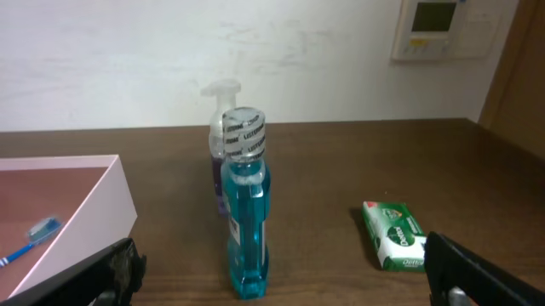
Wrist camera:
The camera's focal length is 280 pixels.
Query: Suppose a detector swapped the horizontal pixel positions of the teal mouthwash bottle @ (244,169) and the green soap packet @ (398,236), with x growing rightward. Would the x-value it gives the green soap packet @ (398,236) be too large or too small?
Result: too small
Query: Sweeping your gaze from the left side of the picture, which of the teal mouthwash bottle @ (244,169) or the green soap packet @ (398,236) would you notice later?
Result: the green soap packet
